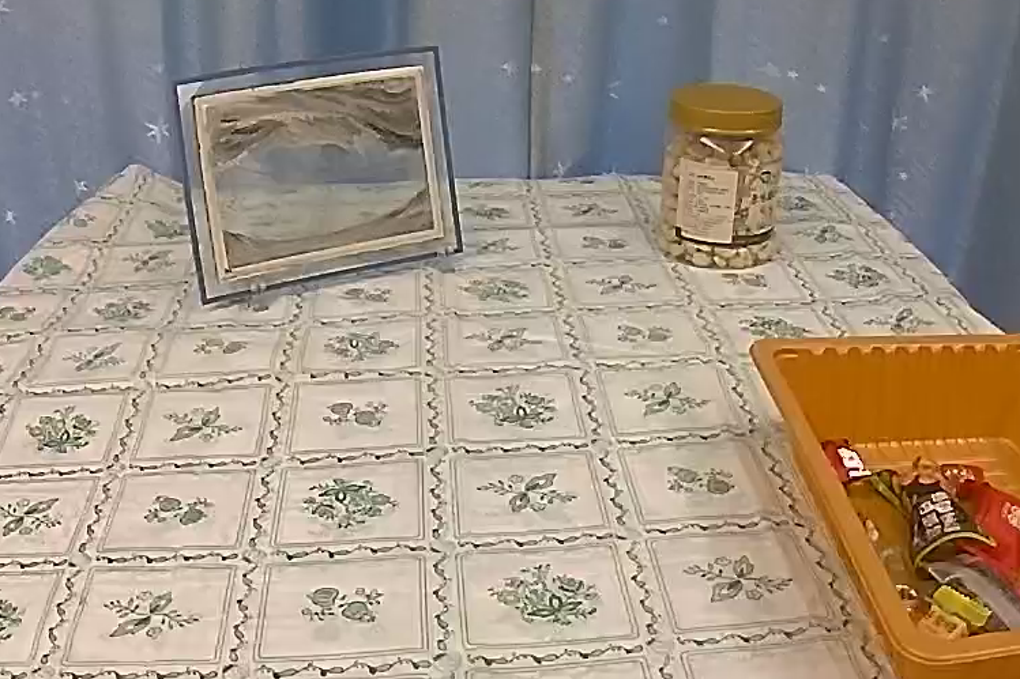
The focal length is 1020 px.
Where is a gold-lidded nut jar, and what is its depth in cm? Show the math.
Location: (714, 189)
Edges: (662, 169), (780, 181)
Size in pixels = √((780 - 662)² + (181 - 169)²) = 119 px
Real size ≈ 9.9 cm
Distance from the camera = focal length × real size / size in pixels = 1020 × 9.9 / 119 = 84.9 cm
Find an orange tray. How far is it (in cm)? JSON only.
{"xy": [1009, 404], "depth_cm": 65.1}
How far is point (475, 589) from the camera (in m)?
0.51
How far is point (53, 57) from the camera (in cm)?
86.3
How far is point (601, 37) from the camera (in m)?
1.01
